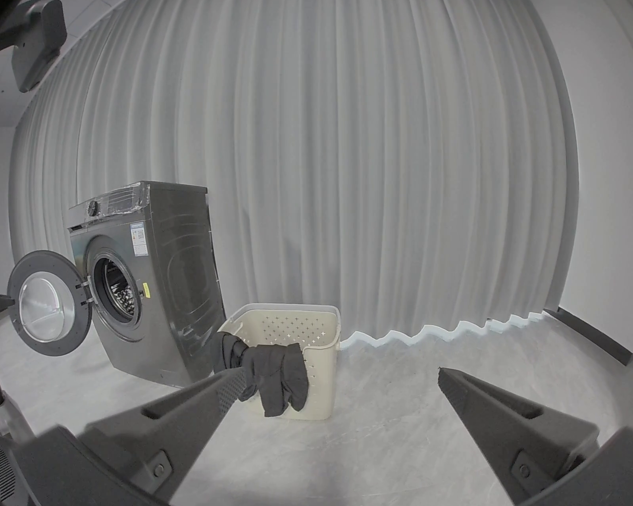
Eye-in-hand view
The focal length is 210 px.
Tell me if the spot at (187,175) is beyond 0.43 m from the camera. Reply YES or NO. YES.
The spot at (247,325) nearer to the lens than the spot at (369,299)? Reply YES or NO. YES.
I want to know how far the spot at (311,282) is from the camera. Round it. 0.98 m.
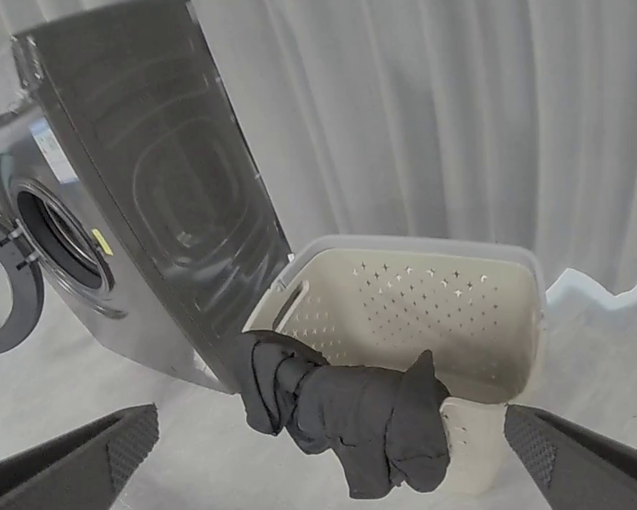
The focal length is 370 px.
Tell me if the spot at (439,329) is beyond 1 m from the camera. Reply YES or NO. NO.
I want to know how far the spot at (138,241) is from the camera. Round it. 0.61 m.
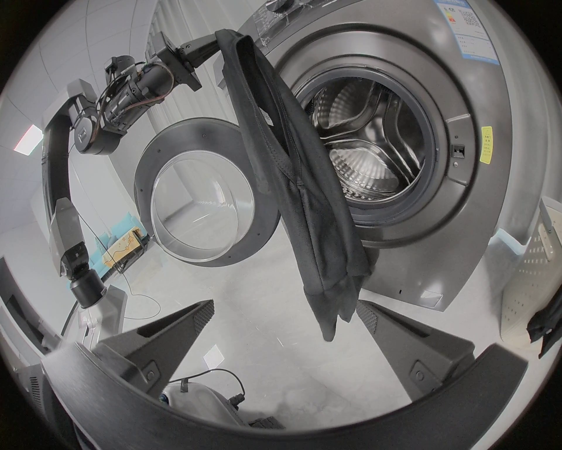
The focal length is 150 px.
Tell me if the spot at (231,224) is beyond 0.8 m from the camera. Reply YES or NO. NO.
I want to know how far the spot at (354,154) is from the camera. Round it. 0.52 m.
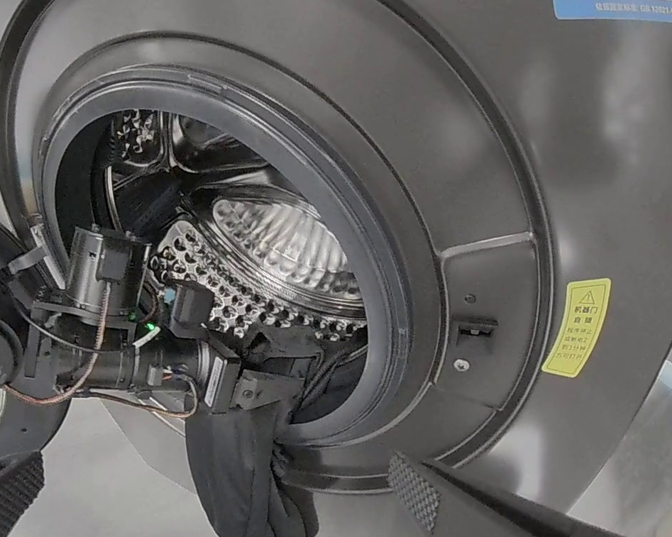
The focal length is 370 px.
Tell me if the spot at (402,163) is beyond 0.3 m from the camera. Reply YES or NO. NO.
I want to know how far the spot at (94,56) is from the camera. Round it. 0.16 m.
